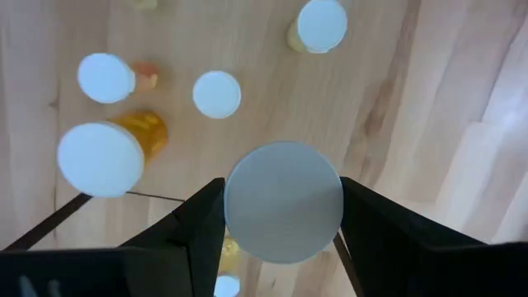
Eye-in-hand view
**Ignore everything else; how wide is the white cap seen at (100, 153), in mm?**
Roughly 47 mm.

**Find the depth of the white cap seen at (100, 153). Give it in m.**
0.149 m, roughly.

